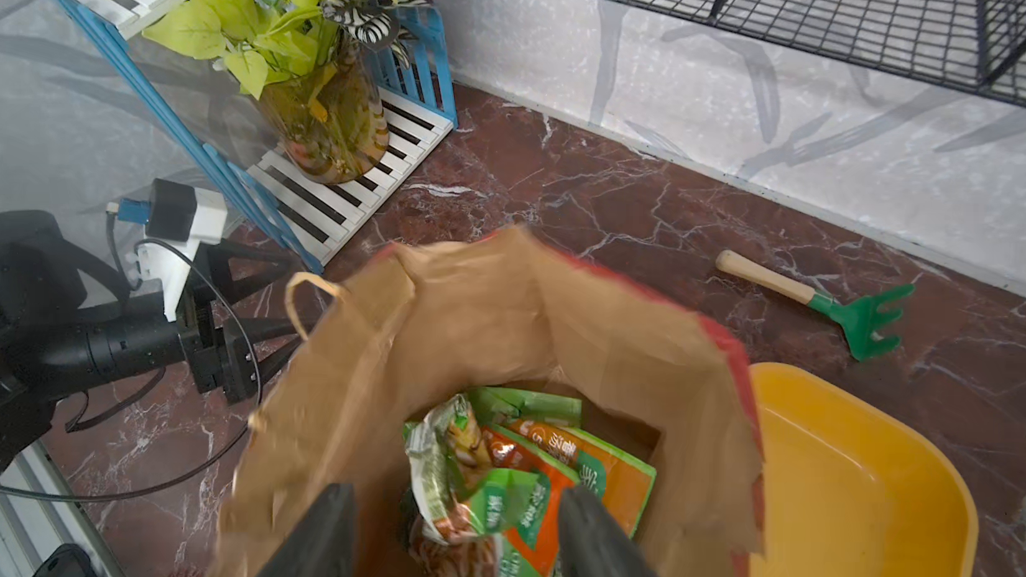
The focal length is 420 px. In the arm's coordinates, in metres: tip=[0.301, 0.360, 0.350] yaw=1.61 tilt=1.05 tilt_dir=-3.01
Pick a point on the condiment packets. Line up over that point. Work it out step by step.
Condiment packets: at (523, 505)
Where the gripper would land: (504, 533)
Gap right in the image ≈ 0.013 m
Gap up in the image ≈ 0.014 m
Image right, in the arm's axes = (cos(yaw), sin(yaw)) = (cos(1.61), sin(1.61)) = (-0.039, 0.999)
Image up, in the arm's axes = (-sin(yaw), cos(yaw)) = (-0.999, -0.039)
Move = gap right × image right + gap up × image up = 0.013 × (-0.039, 0.999) + 0.014 × (-0.999, -0.039) = (-0.014, 0.012) m
New position = tip + move = (0.301, 0.360) + (-0.014, 0.012) = (0.287, 0.372) m
Distance to move = √((-0.014)² + 0.012²) = 0.018 m
Already lined up (within 0.02 m)? 0.018 < 0.02, so yes
